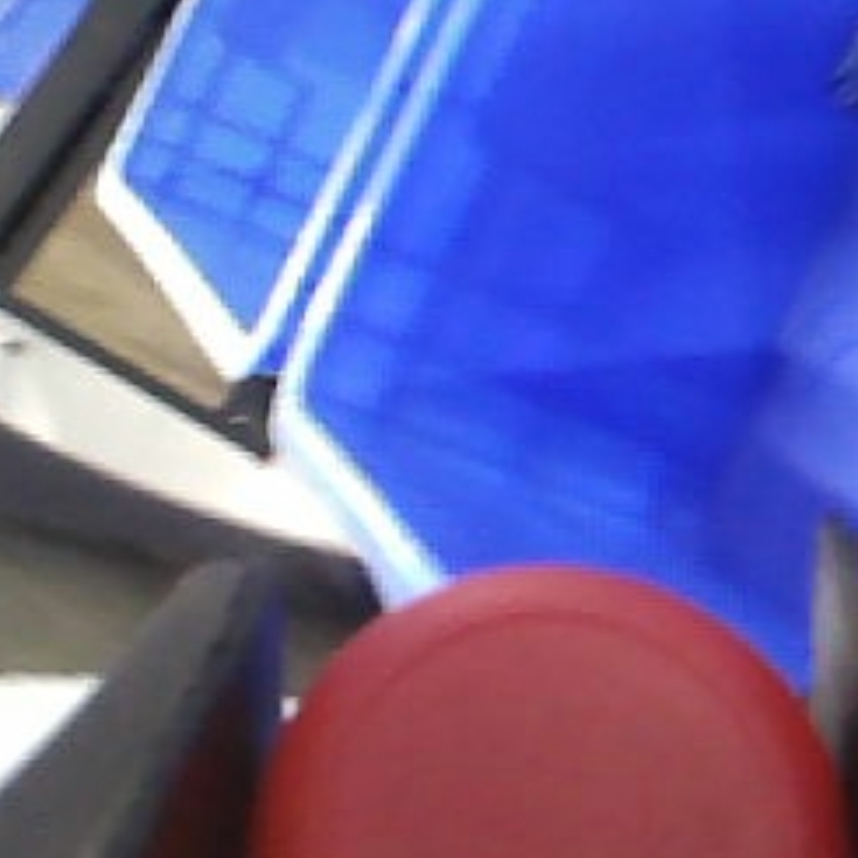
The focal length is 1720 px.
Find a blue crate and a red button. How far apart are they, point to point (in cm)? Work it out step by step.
Blue crate: pixel (621, 309), depth: about 58.2 cm
Red button: pixel (551, 845), depth: about 9.8 cm
Offset across the image: about 3.4 cm
Depth offset = 58.2 - 9.8 = 48.4 cm
Straight-line distance = sqrt(offset across the image^2 + depth offset^2) = sqrt(3.4^2 + 48.4^2) = 48.5 cm
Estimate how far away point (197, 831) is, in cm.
9.0
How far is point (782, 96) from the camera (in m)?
0.589
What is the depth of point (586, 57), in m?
0.562
